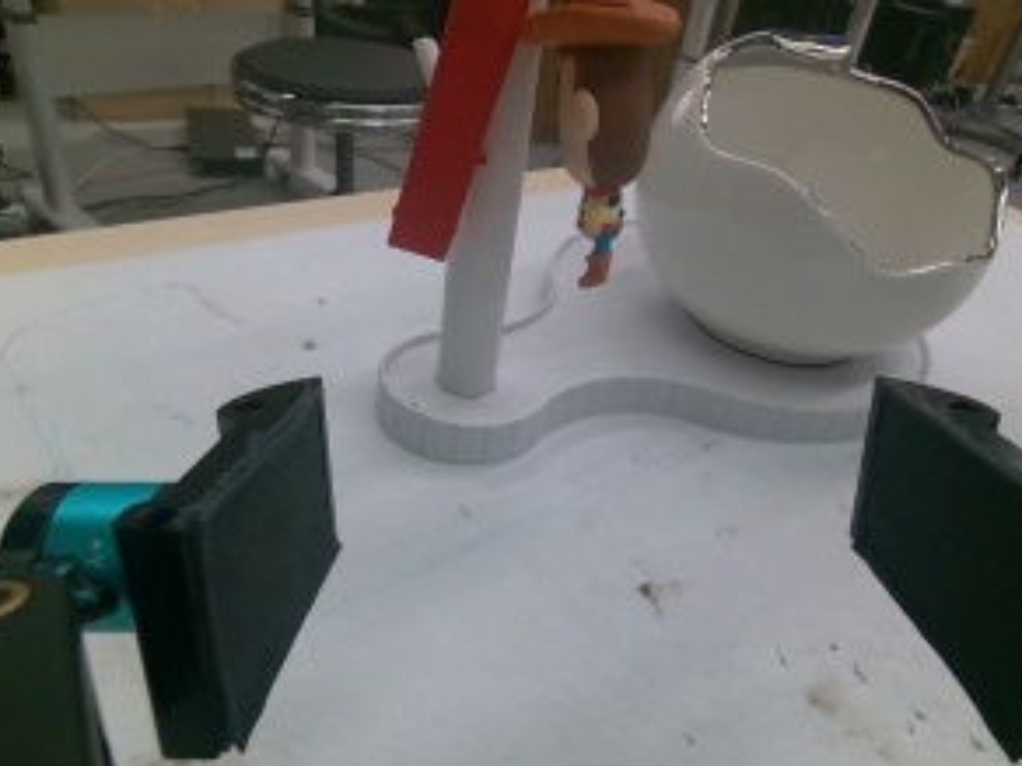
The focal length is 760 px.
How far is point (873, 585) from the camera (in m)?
0.23
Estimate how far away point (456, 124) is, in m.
0.19
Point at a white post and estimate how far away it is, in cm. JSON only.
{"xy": [481, 260], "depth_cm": 22.4}
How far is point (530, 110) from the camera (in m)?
0.20
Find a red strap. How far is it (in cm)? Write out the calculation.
Pixel: (481, 43)
Edges: (425, 115), (486, 131)
Apparent size = sqrt((486 - 425)**2 + (131 - 115)**2) = 63 px
Real size ~ 1.5 cm
Depth = focal length * real size / apparent size = 760 * 1.5 / 63 = 18.1 cm
